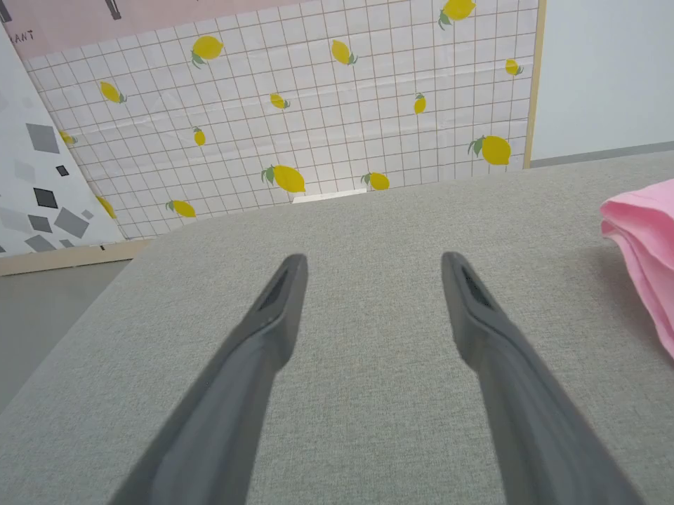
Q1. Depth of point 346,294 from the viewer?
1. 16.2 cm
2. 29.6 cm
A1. 2

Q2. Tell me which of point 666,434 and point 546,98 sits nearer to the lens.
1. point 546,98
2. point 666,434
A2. 2

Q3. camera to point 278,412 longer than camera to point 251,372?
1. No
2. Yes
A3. 2

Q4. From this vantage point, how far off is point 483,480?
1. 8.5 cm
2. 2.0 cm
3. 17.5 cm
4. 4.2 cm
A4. 3

